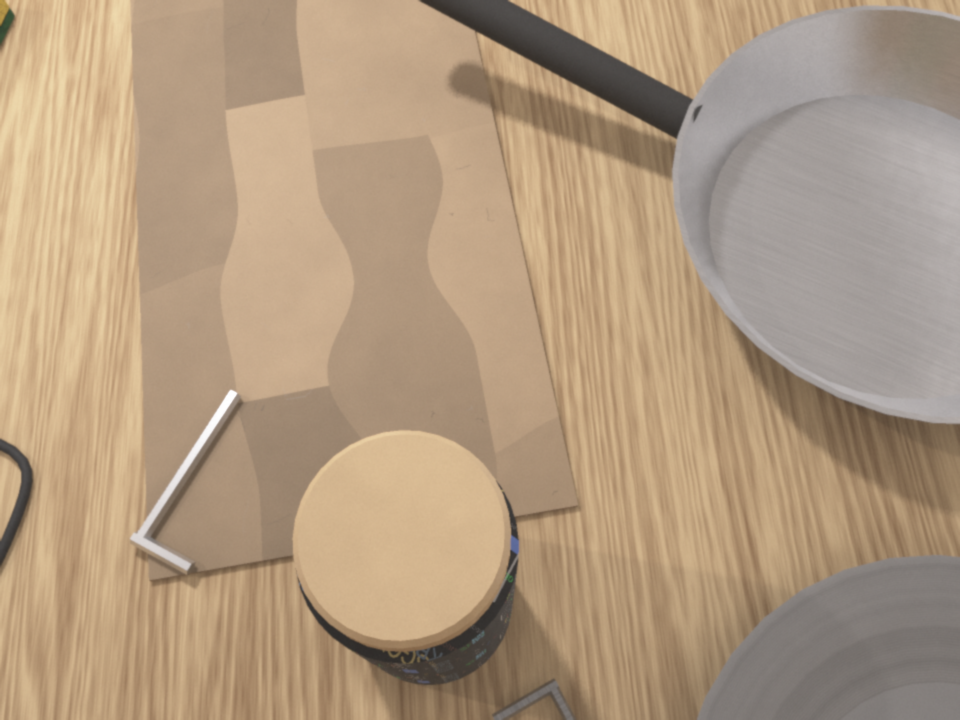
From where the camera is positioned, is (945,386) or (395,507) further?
(945,386)

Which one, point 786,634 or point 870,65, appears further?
point 870,65

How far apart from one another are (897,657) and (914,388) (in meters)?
0.132

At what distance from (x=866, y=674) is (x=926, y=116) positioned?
311 millimetres

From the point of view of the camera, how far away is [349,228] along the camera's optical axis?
49.6 cm

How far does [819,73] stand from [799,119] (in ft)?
0.089

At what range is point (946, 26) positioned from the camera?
1.624ft

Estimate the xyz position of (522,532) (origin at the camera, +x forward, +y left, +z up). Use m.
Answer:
(0.434, -0.020, -0.082)

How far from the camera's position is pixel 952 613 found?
0.403 metres

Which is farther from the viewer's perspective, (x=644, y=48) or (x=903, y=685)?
(x=644, y=48)

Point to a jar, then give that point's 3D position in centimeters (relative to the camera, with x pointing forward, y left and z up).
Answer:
(409, 555), at (28.0, 2.2, -6.0)

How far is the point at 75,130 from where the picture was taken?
528 millimetres

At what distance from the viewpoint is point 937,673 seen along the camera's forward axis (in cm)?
40.2

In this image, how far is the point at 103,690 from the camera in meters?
0.410

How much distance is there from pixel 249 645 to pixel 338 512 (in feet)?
0.545

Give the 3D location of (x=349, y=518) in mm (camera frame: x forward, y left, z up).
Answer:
(285, 41, -49)

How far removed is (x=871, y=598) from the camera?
0.403 m

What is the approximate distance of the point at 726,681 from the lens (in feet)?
1.269
